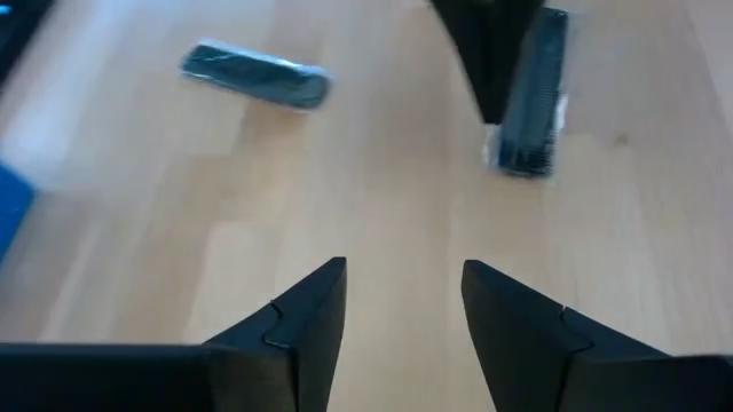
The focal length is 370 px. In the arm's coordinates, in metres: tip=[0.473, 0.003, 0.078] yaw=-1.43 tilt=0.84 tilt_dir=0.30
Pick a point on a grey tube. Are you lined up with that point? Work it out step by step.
Grey tube: at (530, 93)
Spot straight below the gripper: (420, 323)
Offset right in the picture ≈ 0.074 m
Offset up in the picture ≈ 0.128 m
Picture right, in the arm's axes = (cos(yaw), sin(yaw)) = (cos(-1.43), sin(-1.43)) = (0.140, -0.990)
Picture up, in the arm's axes = (-sin(yaw), cos(yaw)) = (0.990, 0.140)
Move = offset right * picture right + offset up * picture up = 0.074 * (0.140, -0.990) + 0.128 * (0.990, 0.140) = (0.137, -0.055) m
Goal = tip + move = (0.473, 0.003) + (0.137, -0.055) = (0.610, -0.052) m
Distance to move = sqrt(0.137^2 + (-0.055)^2) = 0.148 m
Lined up (within 0.02 m)? 0.148 >= 0.02, so no
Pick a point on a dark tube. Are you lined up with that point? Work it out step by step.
Dark tube: at (254, 76)
Spot straight below the gripper: (420, 323)
Offset right in the picture ≈ -0.107 m
Offset up in the picture ≈ 0.174 m
Picture right, in the arm's axes = (cos(yaw), sin(yaw)) = (cos(-1.43), sin(-1.43)) = (0.140, -0.990)
Picture up, in the arm's axes = (-sin(yaw), cos(yaw)) = (0.990, 0.140)
Move = offset right * picture right + offset up * picture up = -0.107 * (0.140, -0.990) + 0.174 * (0.990, 0.140) = (0.157, 0.130) m
Goal = tip + move = (0.473, 0.003) + (0.157, 0.130) = (0.630, 0.133) m
Distance to move = sqrt(0.157^2 + 0.130^2) = 0.204 m
Lined up (within 0.02 m)? 0.204 >= 0.02, so no
